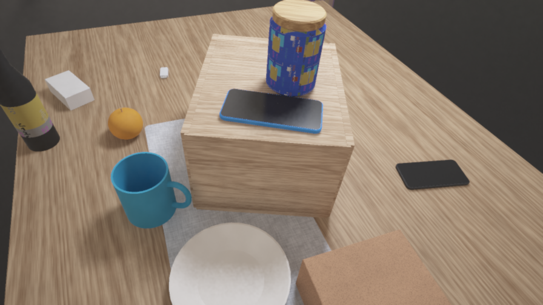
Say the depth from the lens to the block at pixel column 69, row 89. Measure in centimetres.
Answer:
76.5 centimeters
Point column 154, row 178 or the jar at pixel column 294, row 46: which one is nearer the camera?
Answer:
the jar at pixel column 294, row 46
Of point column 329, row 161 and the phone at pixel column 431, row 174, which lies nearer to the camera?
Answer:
point column 329, row 161
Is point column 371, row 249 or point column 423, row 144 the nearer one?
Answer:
point column 371, row 249
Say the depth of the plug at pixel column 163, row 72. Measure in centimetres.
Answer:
88.7 centimeters
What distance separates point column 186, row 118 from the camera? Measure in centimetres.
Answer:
49.7 centimeters
